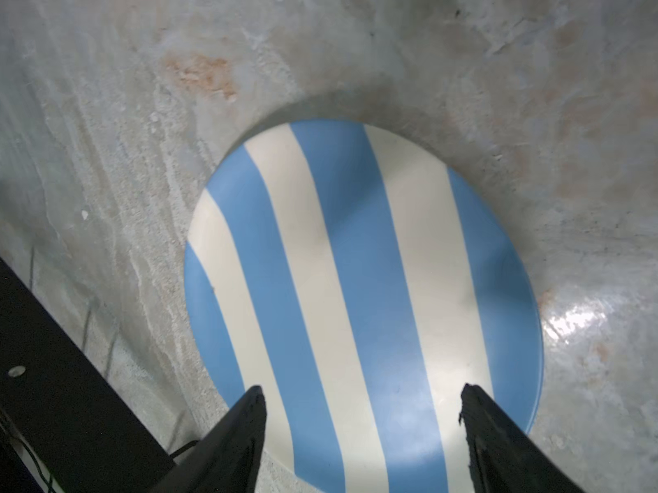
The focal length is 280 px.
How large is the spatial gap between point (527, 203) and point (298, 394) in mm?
162

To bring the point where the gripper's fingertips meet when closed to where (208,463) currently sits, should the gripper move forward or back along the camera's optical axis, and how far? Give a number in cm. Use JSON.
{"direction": "back", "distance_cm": 2.2}

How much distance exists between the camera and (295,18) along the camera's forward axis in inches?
5.20

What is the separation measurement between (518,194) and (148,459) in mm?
292

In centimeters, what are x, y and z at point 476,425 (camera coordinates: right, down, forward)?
(4.7, 5.3, 8.4)

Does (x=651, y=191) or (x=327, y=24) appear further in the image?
(x=327, y=24)

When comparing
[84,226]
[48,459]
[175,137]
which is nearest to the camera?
[175,137]

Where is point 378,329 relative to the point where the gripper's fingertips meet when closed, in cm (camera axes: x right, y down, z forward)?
(1.6, -0.9, 4.9)

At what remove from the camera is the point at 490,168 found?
10.7 cm

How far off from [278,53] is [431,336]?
5.92 inches

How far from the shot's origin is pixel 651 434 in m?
0.098

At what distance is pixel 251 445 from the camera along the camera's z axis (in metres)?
0.095

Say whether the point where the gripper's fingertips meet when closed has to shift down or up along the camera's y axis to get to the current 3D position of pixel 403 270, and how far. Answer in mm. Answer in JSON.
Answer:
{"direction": "up", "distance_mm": 39}

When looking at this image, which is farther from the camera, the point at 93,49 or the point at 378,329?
the point at 93,49

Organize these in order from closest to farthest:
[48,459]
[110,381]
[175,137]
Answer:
[175,137] < [48,459] < [110,381]

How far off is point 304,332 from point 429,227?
9.4 centimetres

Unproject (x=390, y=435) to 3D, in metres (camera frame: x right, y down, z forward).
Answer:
(0.036, 0.101, 0.156)

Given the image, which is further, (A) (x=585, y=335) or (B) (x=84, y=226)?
(B) (x=84, y=226)

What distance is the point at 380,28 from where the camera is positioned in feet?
0.379

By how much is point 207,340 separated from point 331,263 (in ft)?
0.379

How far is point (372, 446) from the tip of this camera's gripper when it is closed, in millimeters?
94

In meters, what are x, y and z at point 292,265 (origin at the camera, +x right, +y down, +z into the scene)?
(-0.020, 0.010, 0.162)

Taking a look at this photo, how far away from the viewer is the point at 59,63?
0.223 metres

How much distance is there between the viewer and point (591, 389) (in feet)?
0.344

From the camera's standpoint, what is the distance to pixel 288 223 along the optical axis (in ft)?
0.515

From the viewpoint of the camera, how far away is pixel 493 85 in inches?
3.96

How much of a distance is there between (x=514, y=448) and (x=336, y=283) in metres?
0.100
